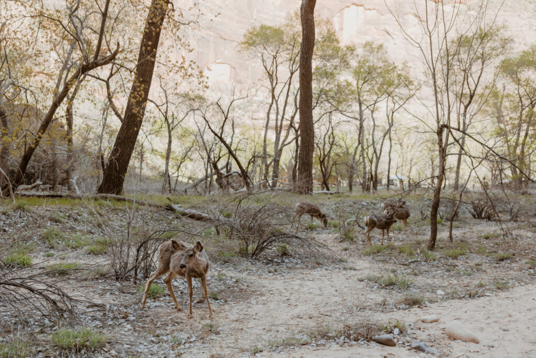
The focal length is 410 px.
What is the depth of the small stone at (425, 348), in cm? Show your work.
Opposite edges: (411, 343), (437, 351)
Actual size ~ 30.1 cm
Size in the image = sqrt((437 - 411)**2 + (351 - 343)**2) = 27 px
Depth = focal length * actual size / size in the image = 410 * 30.1 / 27 = 457.1 cm
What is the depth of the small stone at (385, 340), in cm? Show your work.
Opposite edges: (372, 338), (396, 344)
Actual size ~ 27.9 cm
Size in the image = sqrt((396 - 372)**2 + (344 - 338)**2) = 25 px
Depth = focal length * actual size / size in the image = 410 * 27.9 / 25 = 457.6 cm
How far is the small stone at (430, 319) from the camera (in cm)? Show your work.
Opposite edges: (420, 320), (438, 317)
Actual size ~ 24.4 cm
Size in the image = sqrt((438 - 420)**2 + (320 - 317)**2) = 18 px
Depth = focal length * actual size / size in the image = 410 * 24.4 / 18 = 555.8 cm
